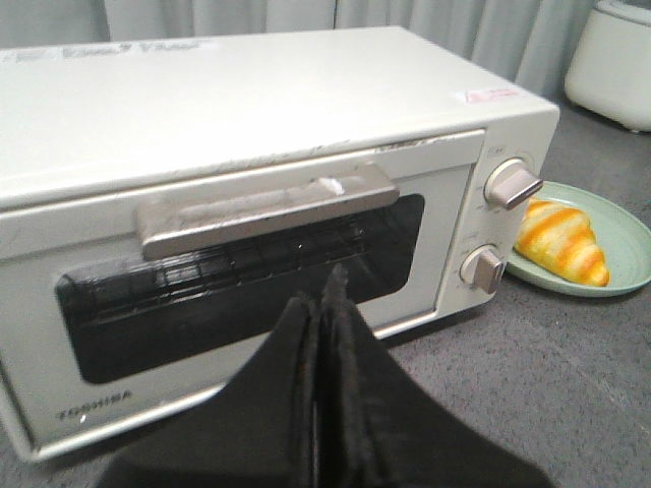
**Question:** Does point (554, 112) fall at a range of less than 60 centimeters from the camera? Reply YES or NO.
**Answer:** YES

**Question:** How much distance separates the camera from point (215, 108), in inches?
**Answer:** Approximately 11.9 inches

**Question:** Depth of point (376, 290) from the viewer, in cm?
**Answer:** Approximately 36.3 centimeters

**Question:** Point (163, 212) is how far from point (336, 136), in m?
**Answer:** Approximately 0.104 meters

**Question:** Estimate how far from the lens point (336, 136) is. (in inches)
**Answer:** Approximately 11.0 inches

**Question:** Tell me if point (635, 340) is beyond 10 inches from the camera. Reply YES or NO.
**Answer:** YES

